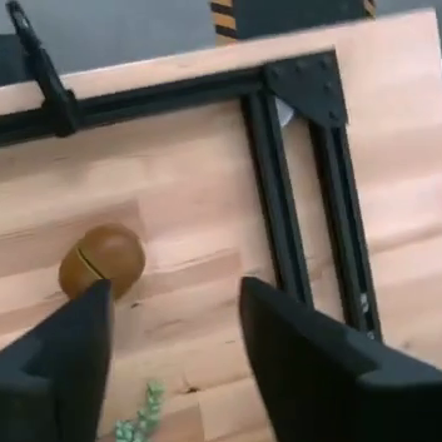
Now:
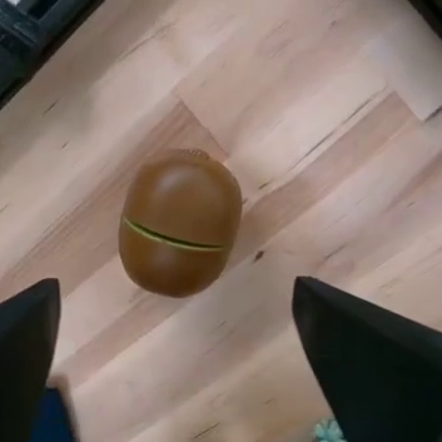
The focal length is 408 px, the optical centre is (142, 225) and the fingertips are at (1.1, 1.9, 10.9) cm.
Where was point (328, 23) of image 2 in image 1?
[225, 201]
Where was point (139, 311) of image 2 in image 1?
[49, 307]
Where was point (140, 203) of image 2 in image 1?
[92, 245]
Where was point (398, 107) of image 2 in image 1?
[236, 261]
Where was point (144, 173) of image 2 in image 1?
[101, 229]
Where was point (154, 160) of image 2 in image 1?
[111, 226]
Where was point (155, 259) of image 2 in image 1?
[86, 280]
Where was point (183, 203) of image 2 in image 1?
[116, 257]
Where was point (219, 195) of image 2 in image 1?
[135, 262]
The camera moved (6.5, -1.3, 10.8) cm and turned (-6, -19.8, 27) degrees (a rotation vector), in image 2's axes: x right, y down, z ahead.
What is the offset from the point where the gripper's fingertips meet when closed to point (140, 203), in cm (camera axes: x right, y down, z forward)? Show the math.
Match in image 1: (92, 245)
Lens distortion: small
Corrected for the turn = (92, 245) rotated by (6, 19.8, -27) degrees = (234, 191)
Shift in x = 234 - 140 = 94 px
Pixels from centre = 234 - 142 = 92 px
Depth = (focal length * move right - pixels from centre * move ahead) / shift = (408 * 6.5 - 92 * 10.8) / 94 = (2652 - 993.6) / 94 = 1658.4 / 94 = 17.6 cm
Right of the camera = (x - centre x) * depth / focal length = (140 - 142) * 17.6 / 408 = -0.1 cm
Down from the camera = (y - centre y) * depth / focal length = (203 - 225) * 17.6 / 408 = -0.9 cm
Offset = (right, down, depth) - fingertips = (-0.1, -0.9, 17.6) - (1.1, 1.9, 10.9) = (-1.2, -2.8, 6.7) cm
Would closing now pinch that exact spot? no
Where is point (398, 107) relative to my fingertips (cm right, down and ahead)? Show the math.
Match in image 1: (236, 261)
Lens distortion: small, but the parallax is too slight for a reliable depth
Depth: about 18.6 cm
Right of the camera: about 11.8 cm
Down from the camera: about -5.5 cm
Offset = (right, down, depth) - fingertips = (11.8, -5.5, 18.6) - (1.1, 1.9, 10.9) = (10.7, -7.4, 7.7) cm
Would closing now pinch that exact spot? no
